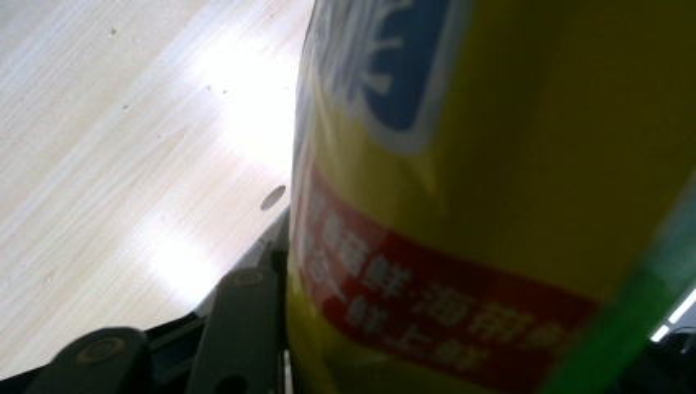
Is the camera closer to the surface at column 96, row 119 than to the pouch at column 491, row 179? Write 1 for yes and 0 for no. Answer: 0
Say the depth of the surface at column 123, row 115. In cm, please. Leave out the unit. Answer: 22.3
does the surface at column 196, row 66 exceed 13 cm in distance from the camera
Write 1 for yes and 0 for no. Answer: 1
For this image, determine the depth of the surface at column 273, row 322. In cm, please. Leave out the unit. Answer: 7.2
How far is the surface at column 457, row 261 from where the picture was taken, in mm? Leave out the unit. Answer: 53
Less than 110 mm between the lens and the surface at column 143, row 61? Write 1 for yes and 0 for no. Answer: 0
